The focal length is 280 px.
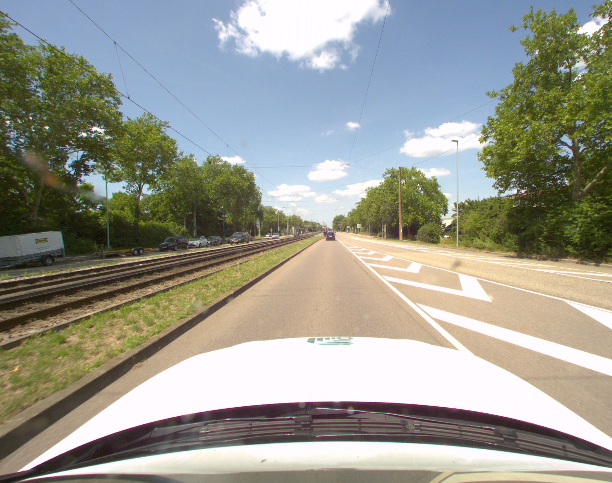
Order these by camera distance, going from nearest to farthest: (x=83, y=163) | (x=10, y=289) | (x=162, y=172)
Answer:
(x=10, y=289) < (x=83, y=163) < (x=162, y=172)

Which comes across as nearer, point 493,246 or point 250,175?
point 493,246

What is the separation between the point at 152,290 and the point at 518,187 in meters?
21.9

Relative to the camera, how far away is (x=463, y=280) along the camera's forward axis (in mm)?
8394

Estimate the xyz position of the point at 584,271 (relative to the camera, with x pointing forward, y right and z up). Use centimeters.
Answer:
(1037, 1099, -119)

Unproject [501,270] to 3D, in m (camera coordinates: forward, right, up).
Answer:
(10.76, 7.82, -1.14)

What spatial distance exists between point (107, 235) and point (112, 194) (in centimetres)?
4969

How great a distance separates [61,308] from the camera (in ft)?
19.8

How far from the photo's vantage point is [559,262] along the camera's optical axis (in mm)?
13647

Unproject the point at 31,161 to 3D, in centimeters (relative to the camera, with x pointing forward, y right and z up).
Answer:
(1975, -1790, 521)

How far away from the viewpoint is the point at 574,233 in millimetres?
13574

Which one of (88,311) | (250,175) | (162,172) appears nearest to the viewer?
(88,311)

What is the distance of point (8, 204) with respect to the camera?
853 inches

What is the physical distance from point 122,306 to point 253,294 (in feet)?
8.73

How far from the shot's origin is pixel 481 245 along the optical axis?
69.2ft

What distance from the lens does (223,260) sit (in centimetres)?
1678

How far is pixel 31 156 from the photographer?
781 inches

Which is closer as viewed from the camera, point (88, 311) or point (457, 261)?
point (88, 311)

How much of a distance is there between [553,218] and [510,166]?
156 inches

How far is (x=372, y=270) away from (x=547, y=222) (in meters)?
12.4

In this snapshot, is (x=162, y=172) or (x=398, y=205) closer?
(x=162, y=172)

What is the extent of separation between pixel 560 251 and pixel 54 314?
67.8ft

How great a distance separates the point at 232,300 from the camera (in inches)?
263
